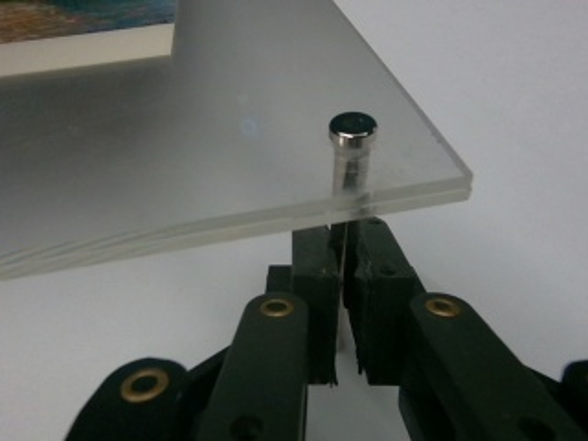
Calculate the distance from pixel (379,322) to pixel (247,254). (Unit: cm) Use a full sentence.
The distance from pixel (379,322) to pixel (247,254) is 5.4 cm.
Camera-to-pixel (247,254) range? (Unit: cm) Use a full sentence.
The scene depth at pixel (247,254) is 11.9 cm.
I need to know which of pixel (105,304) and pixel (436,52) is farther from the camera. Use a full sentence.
Depth comparison of pixel (105,304) and pixel (436,52): the farther is pixel (436,52).
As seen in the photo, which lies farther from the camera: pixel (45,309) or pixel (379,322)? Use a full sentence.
Comparing pixel (45,309) with pixel (379,322), the object at greater depth is pixel (45,309).
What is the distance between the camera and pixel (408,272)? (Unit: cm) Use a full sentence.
From the viewpoint of this photo, pixel (408,272) is 7.5 cm away.
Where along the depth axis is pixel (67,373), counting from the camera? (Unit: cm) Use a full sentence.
From the lens, pixel (67,373) is about 11.4 cm away.
